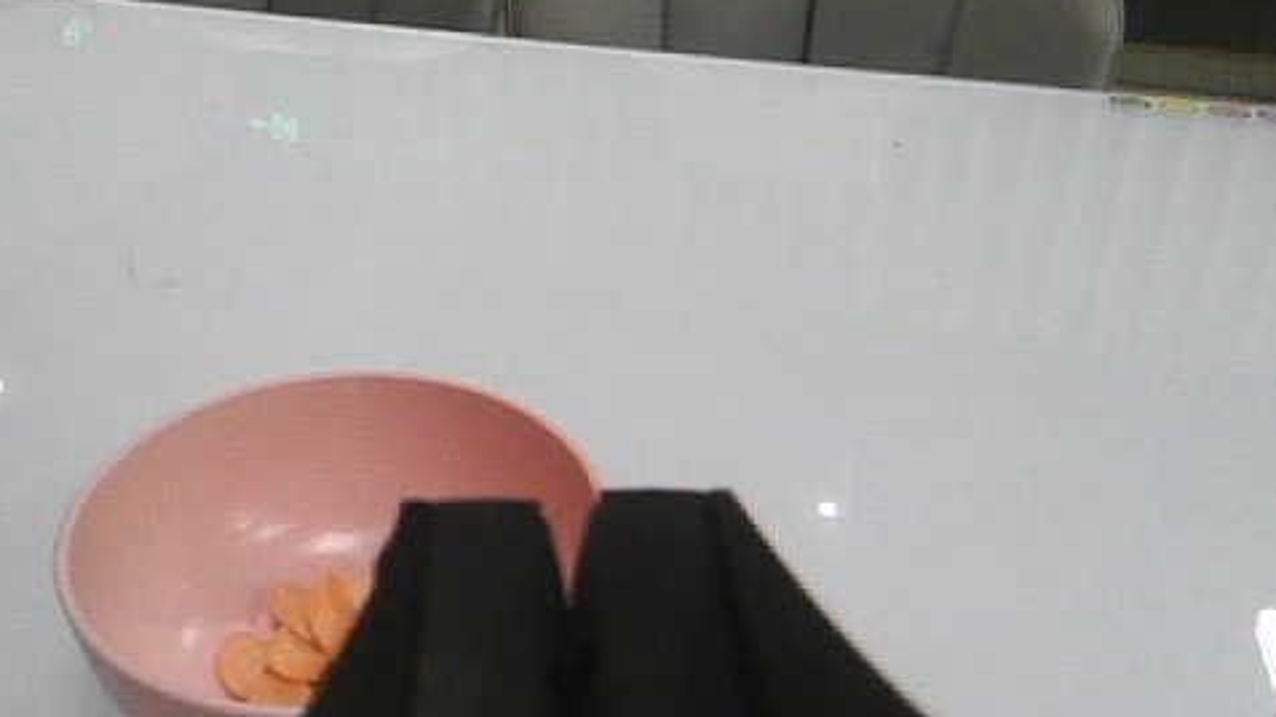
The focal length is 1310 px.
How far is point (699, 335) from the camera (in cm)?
53.8
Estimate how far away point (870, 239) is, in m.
0.63
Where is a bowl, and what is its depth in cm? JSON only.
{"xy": [274, 482], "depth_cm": 40.2}
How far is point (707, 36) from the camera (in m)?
1.15
